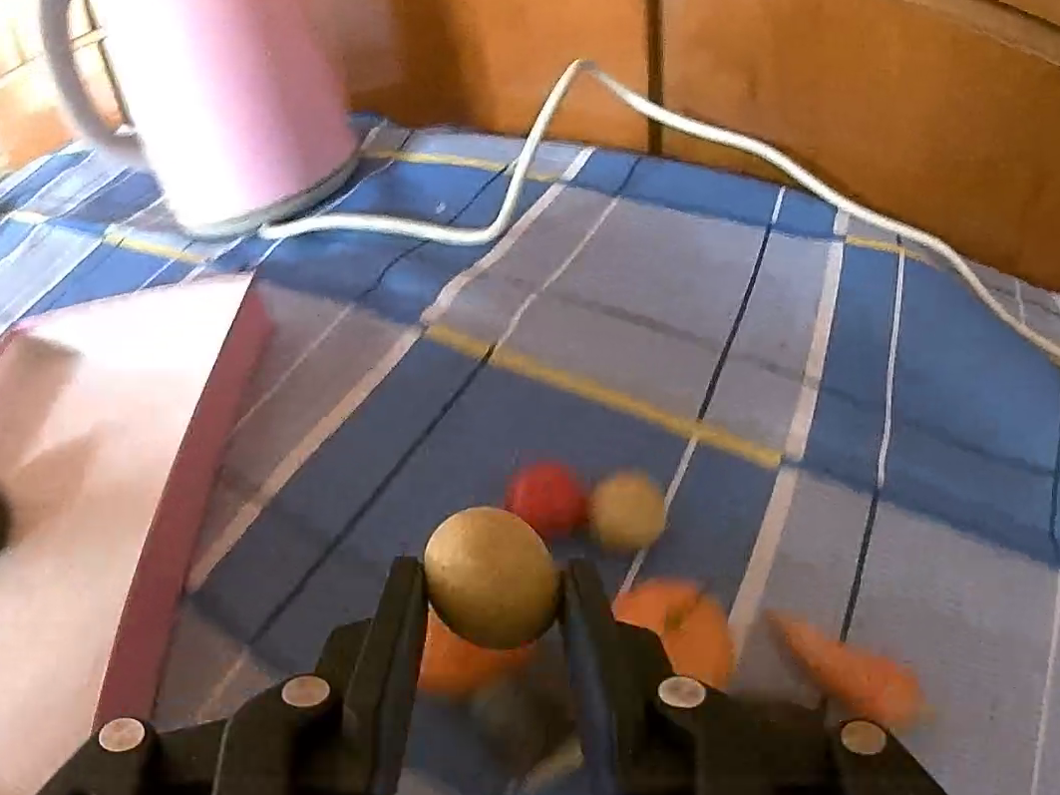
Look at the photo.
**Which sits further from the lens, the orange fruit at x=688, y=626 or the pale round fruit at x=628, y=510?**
The pale round fruit, by depth.

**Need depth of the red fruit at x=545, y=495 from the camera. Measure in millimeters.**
That's 197 mm.

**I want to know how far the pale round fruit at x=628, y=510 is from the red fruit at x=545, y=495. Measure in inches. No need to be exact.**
roughly 1 in

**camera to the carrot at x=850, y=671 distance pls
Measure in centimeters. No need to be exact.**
I'd say 15 cm.

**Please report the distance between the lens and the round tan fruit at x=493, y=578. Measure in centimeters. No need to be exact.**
It's roughly 11 cm from the lens.

